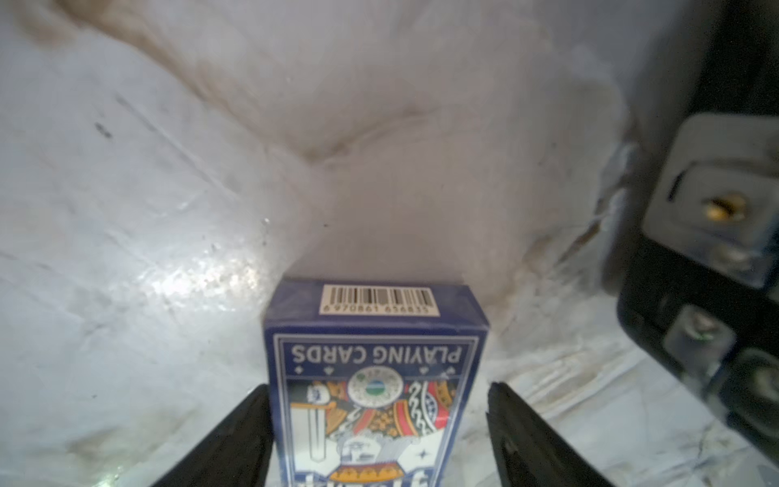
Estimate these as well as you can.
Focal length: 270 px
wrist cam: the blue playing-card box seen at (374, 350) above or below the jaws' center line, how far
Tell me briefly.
A correction of 0.034 m up.
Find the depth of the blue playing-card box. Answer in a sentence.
It's roughly 0.069 m from the lens.
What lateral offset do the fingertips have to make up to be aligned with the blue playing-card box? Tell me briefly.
Approximately 0.003 m to the left.
